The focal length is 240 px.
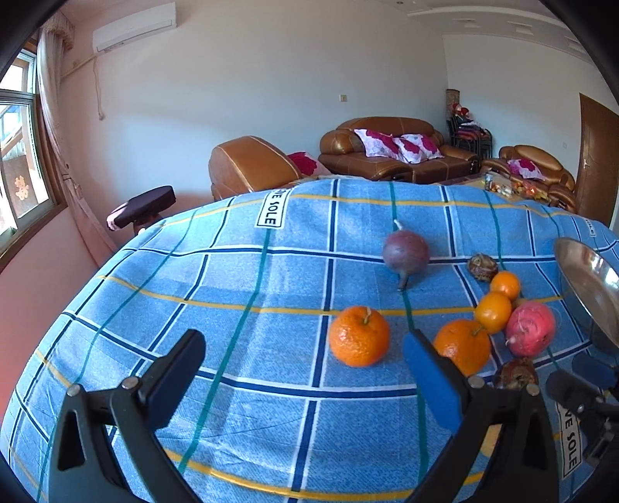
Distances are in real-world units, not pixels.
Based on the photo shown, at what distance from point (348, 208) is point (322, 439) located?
0.25 metres

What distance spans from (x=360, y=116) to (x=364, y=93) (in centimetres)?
32.8

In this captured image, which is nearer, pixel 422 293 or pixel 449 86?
pixel 422 293

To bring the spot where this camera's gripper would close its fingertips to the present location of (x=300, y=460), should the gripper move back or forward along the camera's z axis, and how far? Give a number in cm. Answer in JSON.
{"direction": "back", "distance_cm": 1.8}

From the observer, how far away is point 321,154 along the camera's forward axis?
2442 mm

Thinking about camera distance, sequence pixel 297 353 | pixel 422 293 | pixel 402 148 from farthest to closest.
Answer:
pixel 402 148 > pixel 422 293 > pixel 297 353

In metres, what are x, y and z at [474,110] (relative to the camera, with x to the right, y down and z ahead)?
(2.934, -2.635, 2.590)

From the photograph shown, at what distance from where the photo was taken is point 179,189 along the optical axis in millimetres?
1970

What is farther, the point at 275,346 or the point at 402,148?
the point at 402,148

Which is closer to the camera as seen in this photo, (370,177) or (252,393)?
(252,393)

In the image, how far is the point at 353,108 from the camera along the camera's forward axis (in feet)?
7.69

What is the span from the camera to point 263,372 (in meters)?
0.17

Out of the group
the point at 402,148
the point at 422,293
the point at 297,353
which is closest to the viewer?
the point at 297,353

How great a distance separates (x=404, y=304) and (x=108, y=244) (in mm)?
2273

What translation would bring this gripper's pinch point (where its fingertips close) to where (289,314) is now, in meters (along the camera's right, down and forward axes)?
(-0.013, 0.012, 0.089)

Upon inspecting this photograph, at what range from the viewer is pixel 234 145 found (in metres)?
1.17

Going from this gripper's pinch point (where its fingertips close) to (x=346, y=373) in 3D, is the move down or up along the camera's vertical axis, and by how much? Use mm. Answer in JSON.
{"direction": "down", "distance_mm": 48}

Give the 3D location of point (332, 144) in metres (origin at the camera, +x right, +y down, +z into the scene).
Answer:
(0.311, -1.259, 2.235)

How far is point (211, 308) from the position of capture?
0.764 feet

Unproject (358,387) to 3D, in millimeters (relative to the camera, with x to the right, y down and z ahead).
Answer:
(41, 89, 154)

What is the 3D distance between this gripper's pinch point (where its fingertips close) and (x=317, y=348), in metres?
0.07

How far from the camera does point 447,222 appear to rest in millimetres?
265

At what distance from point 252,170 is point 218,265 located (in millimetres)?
922

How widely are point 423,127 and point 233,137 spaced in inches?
100.15

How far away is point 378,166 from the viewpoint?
72.43 inches

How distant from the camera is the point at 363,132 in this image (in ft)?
6.98

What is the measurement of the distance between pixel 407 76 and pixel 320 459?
393.0cm
